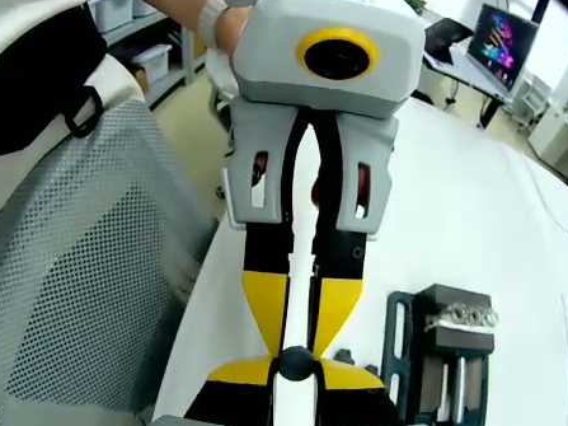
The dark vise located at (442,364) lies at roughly 18 centimetres from the camera.
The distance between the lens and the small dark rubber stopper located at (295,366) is 11 centimetres.
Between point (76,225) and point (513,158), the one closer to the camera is point (76,225).
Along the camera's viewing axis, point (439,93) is 229 centimetres out.
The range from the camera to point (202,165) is 138 centimetres.
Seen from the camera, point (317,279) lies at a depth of 12 centimetres.
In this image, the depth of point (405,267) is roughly 27 centimetres.
